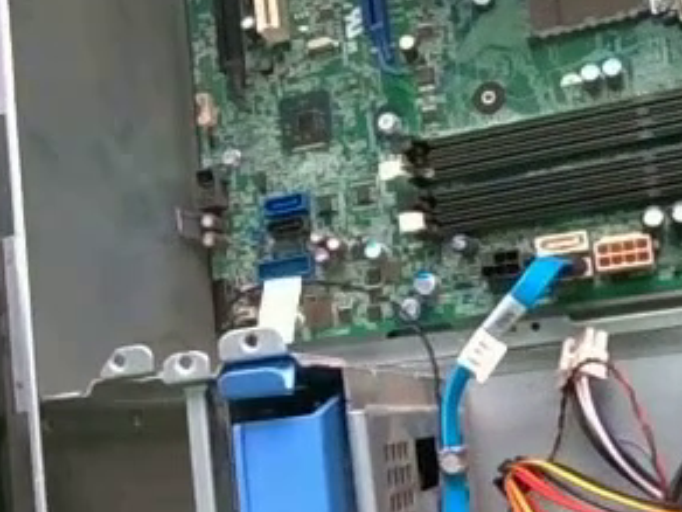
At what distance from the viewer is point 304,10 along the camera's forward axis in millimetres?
386

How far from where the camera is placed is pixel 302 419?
0.694 ft

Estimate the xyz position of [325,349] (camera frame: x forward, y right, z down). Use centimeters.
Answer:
(36.6, -0.6, 3.7)

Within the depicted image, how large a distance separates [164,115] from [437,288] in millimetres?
130

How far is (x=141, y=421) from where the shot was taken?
1.030 ft

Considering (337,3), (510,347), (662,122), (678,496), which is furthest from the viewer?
(337,3)

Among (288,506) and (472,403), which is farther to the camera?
(472,403)

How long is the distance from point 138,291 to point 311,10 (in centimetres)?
13.8

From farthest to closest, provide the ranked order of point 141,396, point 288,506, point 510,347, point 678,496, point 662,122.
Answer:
point 510,347
point 662,122
point 678,496
point 141,396
point 288,506

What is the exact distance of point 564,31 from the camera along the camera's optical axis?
34.8 cm

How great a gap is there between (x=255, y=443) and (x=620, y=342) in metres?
0.172

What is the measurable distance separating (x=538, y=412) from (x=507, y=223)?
2.79 inches

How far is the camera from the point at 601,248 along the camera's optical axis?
32.8cm

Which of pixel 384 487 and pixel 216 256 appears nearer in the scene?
pixel 384 487

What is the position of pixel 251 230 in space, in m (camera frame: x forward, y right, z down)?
(0.378, -0.037, -0.010)

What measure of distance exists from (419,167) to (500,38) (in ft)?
0.192

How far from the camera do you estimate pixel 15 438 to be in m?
0.223

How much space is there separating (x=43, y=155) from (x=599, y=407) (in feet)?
0.667

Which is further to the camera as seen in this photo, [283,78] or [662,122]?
[283,78]

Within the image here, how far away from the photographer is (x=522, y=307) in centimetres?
29.1

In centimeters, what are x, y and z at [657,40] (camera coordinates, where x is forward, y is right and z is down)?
(34.0, 11.2, -7.5)

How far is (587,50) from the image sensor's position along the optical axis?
348mm

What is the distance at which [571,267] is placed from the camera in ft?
1.074
